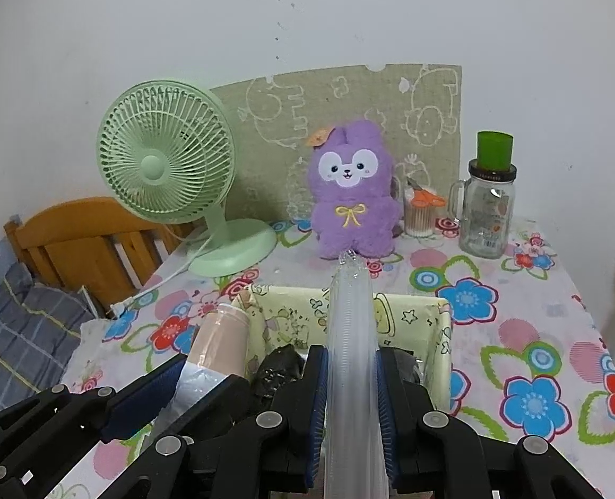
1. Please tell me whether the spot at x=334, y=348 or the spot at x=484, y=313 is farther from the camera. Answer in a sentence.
Of the spot at x=334, y=348 and the spot at x=484, y=313, the more distant from the viewpoint is the spot at x=484, y=313.
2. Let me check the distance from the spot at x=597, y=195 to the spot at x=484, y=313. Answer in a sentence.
Measured in 3D, the distance from the spot at x=597, y=195 to the spot at x=484, y=313 is 411 millimeters.
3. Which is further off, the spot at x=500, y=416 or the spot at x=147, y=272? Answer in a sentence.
Ranking the spot at x=500, y=416 and the spot at x=147, y=272 by depth, the farther comes out as the spot at x=147, y=272.
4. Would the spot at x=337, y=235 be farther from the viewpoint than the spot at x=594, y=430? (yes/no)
Yes.
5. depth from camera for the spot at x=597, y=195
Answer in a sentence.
The camera sees the spot at x=597, y=195 at a depth of 450 millimeters.
